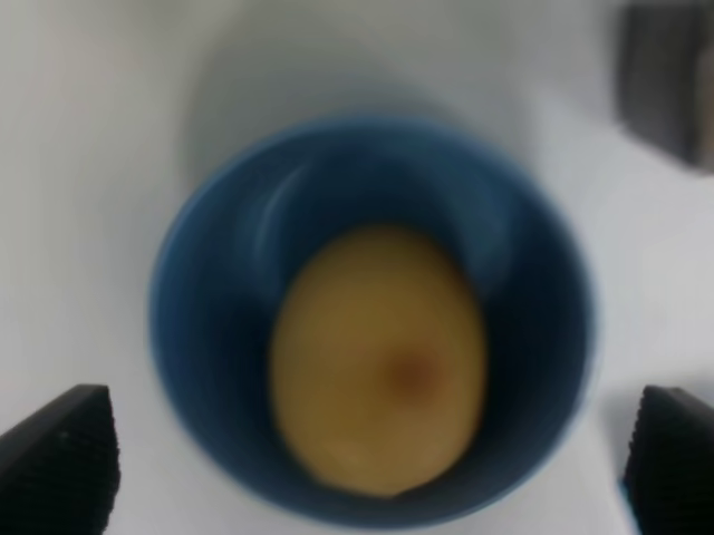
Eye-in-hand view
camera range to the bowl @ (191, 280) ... 19 centimetres
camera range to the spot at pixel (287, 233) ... 21 centimetres
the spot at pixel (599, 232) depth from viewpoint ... 21 centimetres
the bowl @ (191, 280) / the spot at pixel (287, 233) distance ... 4 centimetres
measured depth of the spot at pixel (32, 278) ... 23 centimetres
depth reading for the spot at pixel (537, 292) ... 20 centimetres
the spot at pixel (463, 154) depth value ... 20 centimetres
